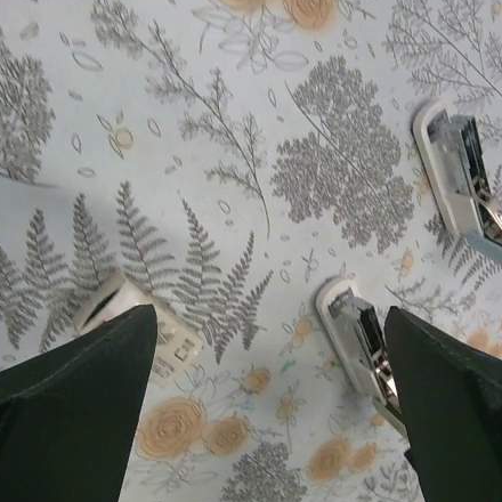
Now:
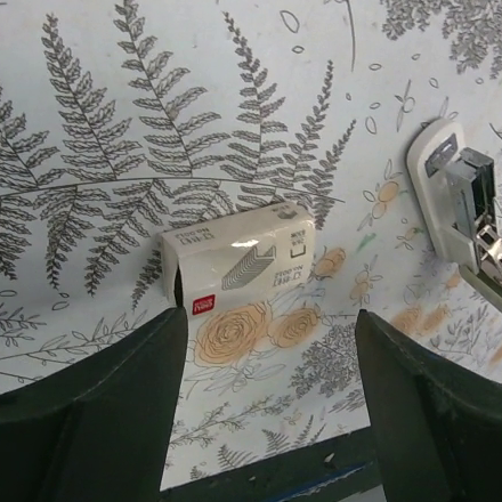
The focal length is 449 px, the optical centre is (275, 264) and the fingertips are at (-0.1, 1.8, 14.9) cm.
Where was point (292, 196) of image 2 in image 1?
[224, 320]
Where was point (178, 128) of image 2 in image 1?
[145, 262]
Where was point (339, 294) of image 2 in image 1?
[266, 411]
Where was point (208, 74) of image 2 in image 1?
[168, 232]
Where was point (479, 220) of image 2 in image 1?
[377, 355]
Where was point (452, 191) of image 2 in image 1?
[351, 330]
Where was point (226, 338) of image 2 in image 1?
[165, 433]
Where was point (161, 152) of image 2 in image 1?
[132, 275]
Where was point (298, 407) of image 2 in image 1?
out of view
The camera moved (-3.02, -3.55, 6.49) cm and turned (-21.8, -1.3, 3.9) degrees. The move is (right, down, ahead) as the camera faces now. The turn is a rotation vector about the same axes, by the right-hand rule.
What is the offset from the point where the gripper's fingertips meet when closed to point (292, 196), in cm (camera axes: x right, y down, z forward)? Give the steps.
Same point in image 1: (224, 320)
Lens distortion: small
With the camera's turn undone = (224, 320) rotated by (21.8, 1.3, -3.9) degrees = (231, 150)
Disparity in x = 231 - 292 = -61 px
Pixels from centre = 231 - 275 = -44 px
Depth = (focal length * move right - pixels from centre * move ahead) / disparity = (449 * (-3.02) - (-44) * 6.49) / (-61) = (-1355.98 - (-285.56)) / (-61) = -1070.42 / (-61) = 17.5 cm
Right of the camera = (x - centre x) * depth / focal length = (292 - 275) * 17.5 / 449 = 0.7 cm
Down from the camera = (y - centre y) * depth / focal length = (196 - 264) * 17.5 / 449 = -2.7 cm
Offset = (right, down, depth) - fingertips = (0.7, -2.7, 17.5) - (-0.1, 1.8, 14.9) = (0.8, -4.5, 2.6) cm
Between the fingers? no
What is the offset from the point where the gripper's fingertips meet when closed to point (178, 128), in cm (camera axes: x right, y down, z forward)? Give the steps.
Same point in image 1: (145, 262)
Lens distortion: small
With the camera's turn undone = (145, 262) rotated by (21.8, 1.3, -3.9) degrees = (141, 92)
Disparity in x = 141 - 178 = -37 px
Pixels from centre = 141 - 275 = -134 px
Depth = (focal length * move right - pixels from centre * move ahead) / disparity = (449 * (-3.02) - (-134) * 6.49) / (-37) = (-1355.98 - (-869.66)) / (-37) = -486.32 / (-37) = 13.1 cm
Right of the camera = (x - centre x) * depth / focal length = (178 - 275) * 13.1 / 449 = -2.8 cm
Down from the camera = (y - centre y) * depth / focal length = (128 - 264) * 13.1 / 449 = -4.0 cm
Offset = (right, down, depth) - fingertips = (-2.8, -4.0, 13.1) - (-0.1, 1.8, 14.9) = (-2.7, -5.8, -1.8) cm
Between the fingers? no
